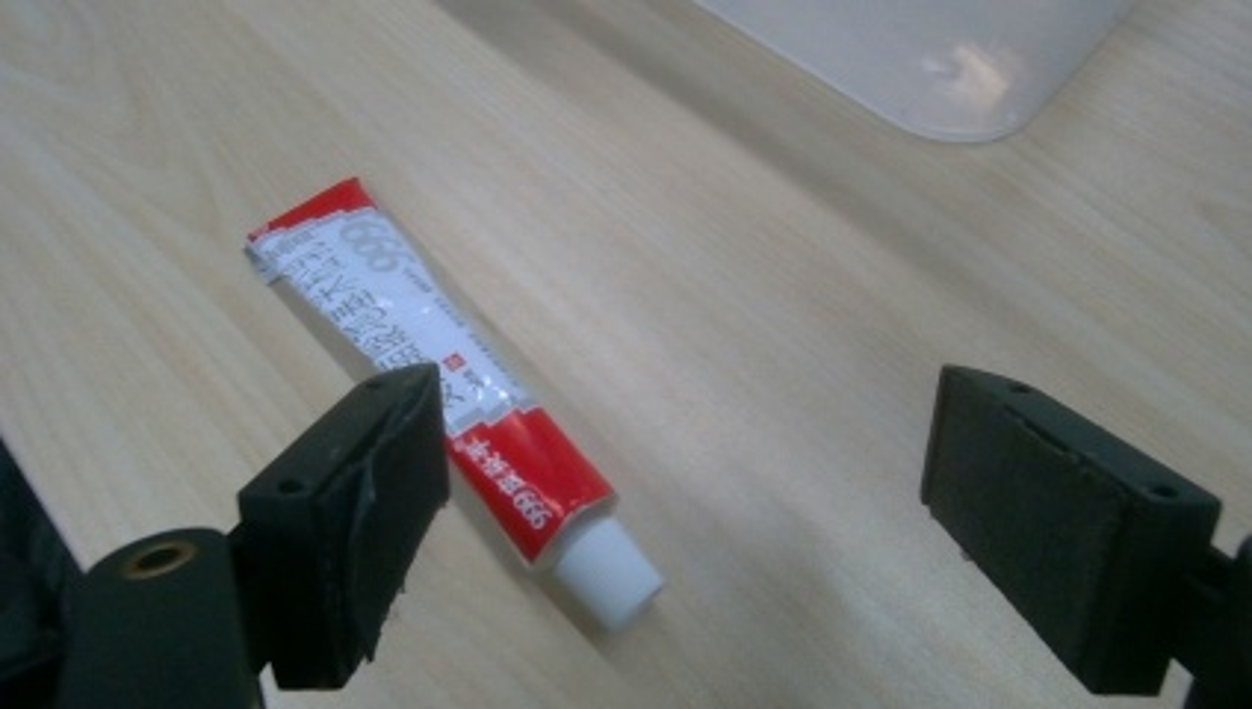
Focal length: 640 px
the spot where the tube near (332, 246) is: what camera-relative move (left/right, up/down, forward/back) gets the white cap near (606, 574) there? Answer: left: 6.5 cm / up: 6.4 cm / forward: 3.6 cm
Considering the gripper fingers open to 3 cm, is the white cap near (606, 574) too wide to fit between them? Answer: no
